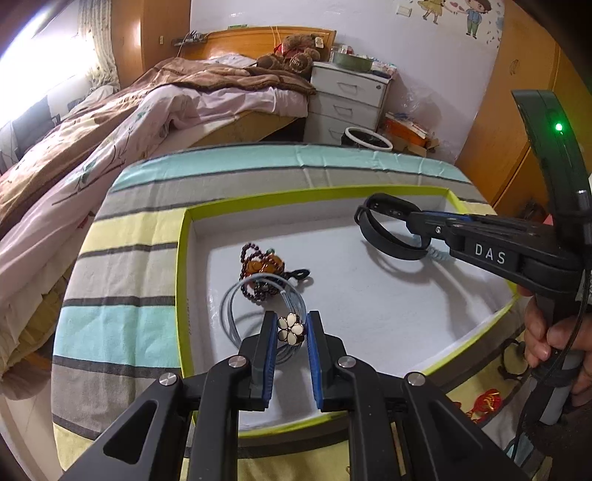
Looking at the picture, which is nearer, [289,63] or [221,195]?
[221,195]

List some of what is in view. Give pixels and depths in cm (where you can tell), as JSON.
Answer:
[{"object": "red knot ornament", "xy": [485, 403]}, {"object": "black wristband", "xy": [389, 237], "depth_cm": 15.5}, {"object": "grey cord necklace", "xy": [228, 316]}, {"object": "pale blue spiral hair tie", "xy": [439, 255]}]

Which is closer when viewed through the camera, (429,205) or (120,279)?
(120,279)

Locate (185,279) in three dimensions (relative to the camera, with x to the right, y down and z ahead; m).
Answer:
(-0.067, 0.013, 0.129)

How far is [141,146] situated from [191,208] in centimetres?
45.1

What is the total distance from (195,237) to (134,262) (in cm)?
5.8

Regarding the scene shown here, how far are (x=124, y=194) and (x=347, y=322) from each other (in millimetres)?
268

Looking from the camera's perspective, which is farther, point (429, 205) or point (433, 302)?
point (429, 205)

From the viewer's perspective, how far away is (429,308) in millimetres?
156

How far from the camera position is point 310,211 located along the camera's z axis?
0.189 m

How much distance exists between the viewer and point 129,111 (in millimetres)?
520

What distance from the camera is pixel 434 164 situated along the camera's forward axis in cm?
31.5

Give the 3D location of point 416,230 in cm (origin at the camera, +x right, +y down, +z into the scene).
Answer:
(9.8, -2.3, 16.3)

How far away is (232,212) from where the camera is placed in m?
0.169

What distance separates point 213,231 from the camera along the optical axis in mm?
172

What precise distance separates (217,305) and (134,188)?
0.191 m

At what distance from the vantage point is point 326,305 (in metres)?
0.151

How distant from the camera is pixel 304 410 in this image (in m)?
0.109
